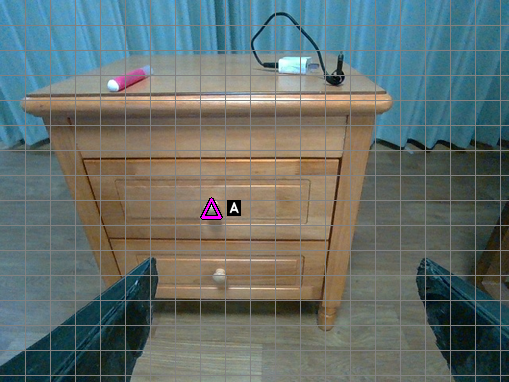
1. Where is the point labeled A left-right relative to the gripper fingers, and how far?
Left by 7.4 cm
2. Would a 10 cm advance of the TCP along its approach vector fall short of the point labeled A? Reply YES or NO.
YES
